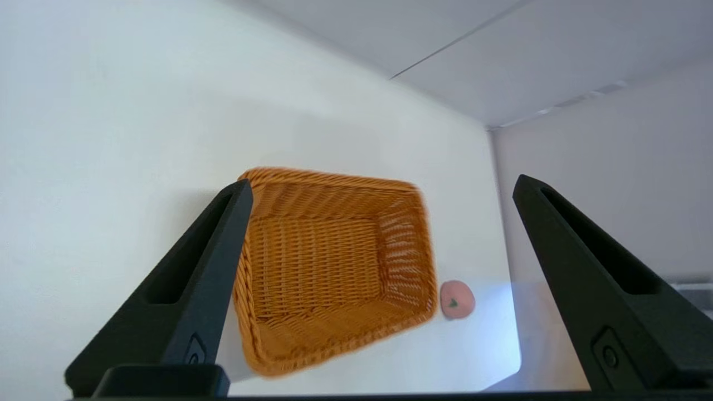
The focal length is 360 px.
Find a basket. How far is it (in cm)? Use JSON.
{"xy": [335, 287], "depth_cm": 49.3}
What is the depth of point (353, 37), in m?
0.57
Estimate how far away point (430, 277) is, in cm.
51.9
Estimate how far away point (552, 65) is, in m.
0.64
